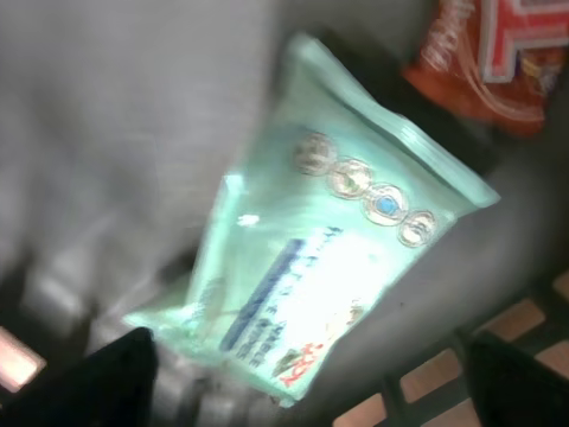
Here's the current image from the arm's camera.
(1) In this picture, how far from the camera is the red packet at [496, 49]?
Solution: 0.117 metres
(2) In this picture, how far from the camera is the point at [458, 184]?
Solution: 0.127 metres
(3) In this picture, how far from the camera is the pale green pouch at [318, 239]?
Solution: 0.132 metres
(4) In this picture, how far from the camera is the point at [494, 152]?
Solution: 0.141 metres
